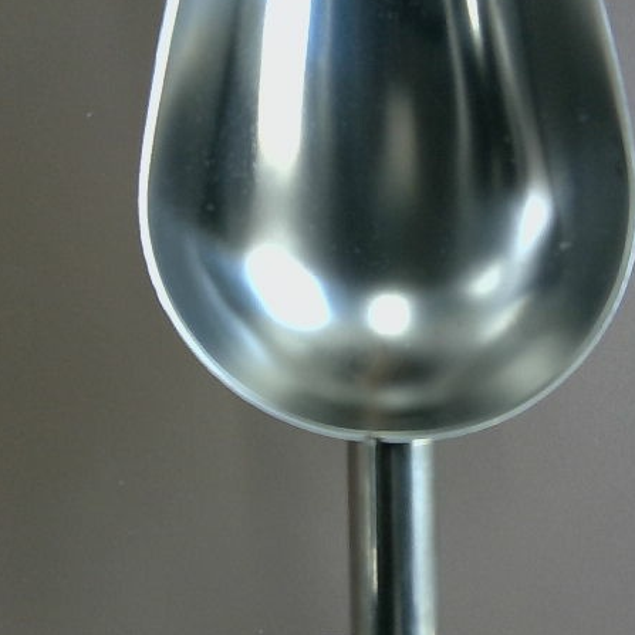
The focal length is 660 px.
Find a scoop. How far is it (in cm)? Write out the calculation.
Location: (391, 186)
Edge pixels: (172, 321), (608, 321)
Apparent size = 608 - 172 = 436 px
Actual size ≈ 9.2 cm
Distance from the camera = focal length * actual size / apparent size = 660 * 9.2 / 436 = 13.9 cm
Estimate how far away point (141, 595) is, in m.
0.258
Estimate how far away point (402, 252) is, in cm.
14.5
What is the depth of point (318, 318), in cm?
14.3
